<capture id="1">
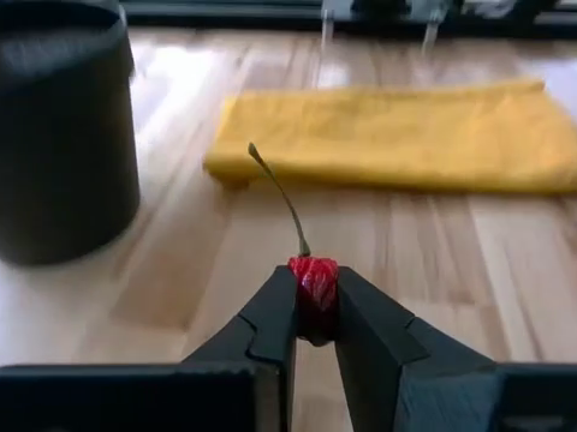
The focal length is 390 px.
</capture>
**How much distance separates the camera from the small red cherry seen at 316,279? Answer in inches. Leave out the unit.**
3.9

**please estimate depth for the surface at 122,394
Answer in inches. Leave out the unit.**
1.4

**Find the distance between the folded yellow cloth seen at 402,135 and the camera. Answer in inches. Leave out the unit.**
10.3

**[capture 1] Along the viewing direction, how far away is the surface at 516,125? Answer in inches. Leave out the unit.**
10.1

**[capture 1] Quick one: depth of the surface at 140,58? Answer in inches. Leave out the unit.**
15.8

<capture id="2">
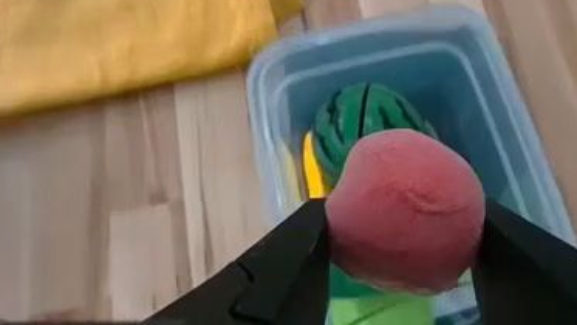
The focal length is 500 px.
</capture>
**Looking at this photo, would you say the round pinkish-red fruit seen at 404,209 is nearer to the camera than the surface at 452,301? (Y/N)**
Y

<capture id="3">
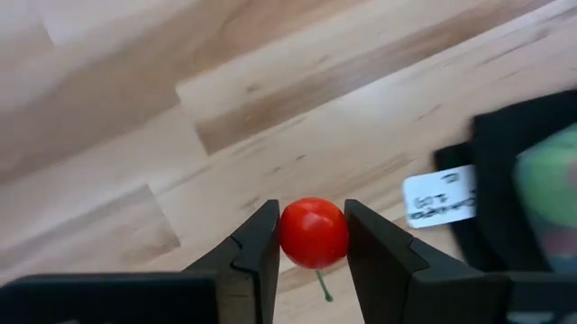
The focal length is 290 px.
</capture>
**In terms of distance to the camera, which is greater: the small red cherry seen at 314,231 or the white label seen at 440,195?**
white label

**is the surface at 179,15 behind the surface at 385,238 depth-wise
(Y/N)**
Y

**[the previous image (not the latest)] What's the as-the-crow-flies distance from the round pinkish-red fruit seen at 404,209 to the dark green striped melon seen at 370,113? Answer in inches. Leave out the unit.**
6.6

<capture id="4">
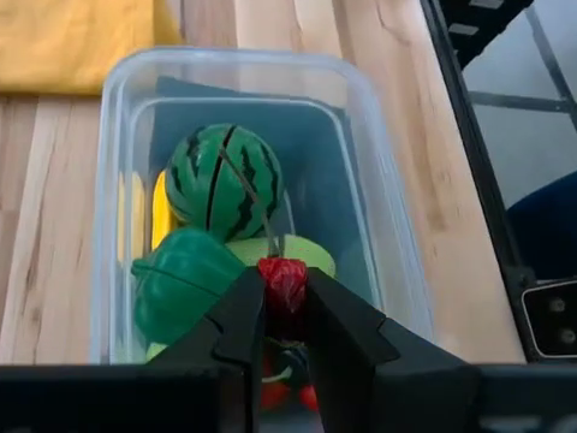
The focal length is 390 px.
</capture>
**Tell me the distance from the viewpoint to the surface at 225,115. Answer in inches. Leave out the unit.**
7.9

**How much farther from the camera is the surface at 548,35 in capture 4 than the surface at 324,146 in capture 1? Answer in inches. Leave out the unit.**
71.9

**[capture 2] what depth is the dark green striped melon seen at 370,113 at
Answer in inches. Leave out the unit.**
9.8

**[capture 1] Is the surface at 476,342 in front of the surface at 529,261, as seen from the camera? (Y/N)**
Y

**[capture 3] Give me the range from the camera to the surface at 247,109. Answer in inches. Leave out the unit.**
6.9

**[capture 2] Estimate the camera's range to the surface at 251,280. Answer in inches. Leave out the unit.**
2.8

